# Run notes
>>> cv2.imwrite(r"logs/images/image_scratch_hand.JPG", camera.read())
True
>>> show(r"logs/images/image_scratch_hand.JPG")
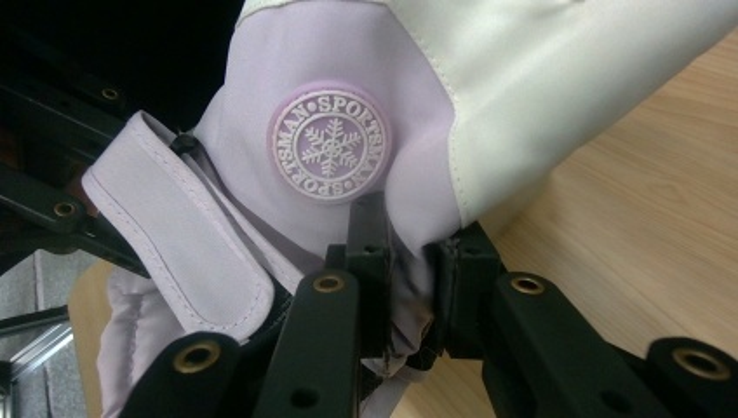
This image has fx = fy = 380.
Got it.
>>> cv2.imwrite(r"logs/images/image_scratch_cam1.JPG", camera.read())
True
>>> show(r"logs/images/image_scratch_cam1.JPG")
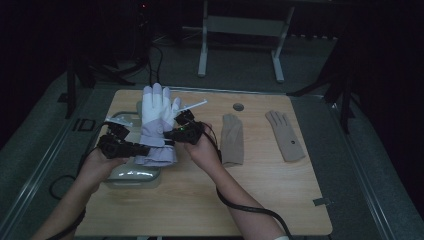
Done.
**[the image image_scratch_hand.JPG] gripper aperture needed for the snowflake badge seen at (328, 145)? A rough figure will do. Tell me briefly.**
I'd estimate 3 cm.

